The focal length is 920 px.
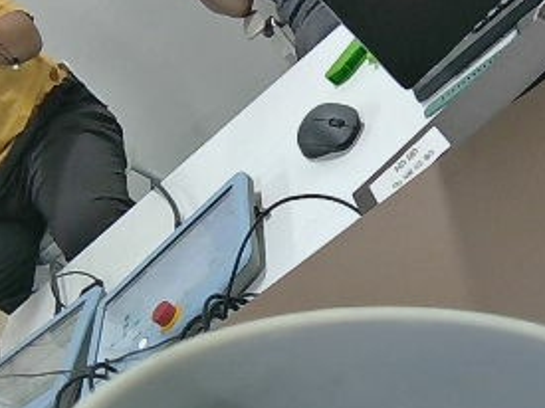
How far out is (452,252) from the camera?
1.981 feet

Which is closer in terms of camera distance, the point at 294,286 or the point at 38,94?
the point at 294,286

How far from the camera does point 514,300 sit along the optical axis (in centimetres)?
52.8

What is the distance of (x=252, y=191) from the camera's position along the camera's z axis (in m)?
1.167

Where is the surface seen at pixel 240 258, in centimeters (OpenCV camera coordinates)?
(-3.5, 6.1, 103.1)

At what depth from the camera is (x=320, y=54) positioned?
1.360m

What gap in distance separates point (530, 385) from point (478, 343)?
0.010 metres

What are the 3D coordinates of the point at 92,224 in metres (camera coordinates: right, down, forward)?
(-0.334, 0.039, 1.712)

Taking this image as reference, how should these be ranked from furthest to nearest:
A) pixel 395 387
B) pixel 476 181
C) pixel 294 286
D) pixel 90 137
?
1. pixel 90 137
2. pixel 294 286
3. pixel 476 181
4. pixel 395 387

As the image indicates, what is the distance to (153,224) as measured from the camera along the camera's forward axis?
1426 millimetres

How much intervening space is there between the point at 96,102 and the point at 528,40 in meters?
1.442

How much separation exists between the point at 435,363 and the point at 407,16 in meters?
0.585

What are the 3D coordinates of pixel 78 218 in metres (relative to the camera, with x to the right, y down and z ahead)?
(-0.363, 0.028, 1.730)

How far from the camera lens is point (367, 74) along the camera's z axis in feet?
3.868

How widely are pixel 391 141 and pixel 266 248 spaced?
0.195m

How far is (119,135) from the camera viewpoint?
6.688 feet

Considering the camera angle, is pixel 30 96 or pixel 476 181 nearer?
pixel 476 181

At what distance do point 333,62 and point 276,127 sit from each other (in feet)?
0.405

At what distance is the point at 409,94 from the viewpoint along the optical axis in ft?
3.466

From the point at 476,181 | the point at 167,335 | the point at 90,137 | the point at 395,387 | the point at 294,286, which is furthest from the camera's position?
the point at 90,137

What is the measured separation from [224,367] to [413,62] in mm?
600

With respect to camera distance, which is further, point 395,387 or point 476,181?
point 476,181

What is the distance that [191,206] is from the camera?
1353 mm
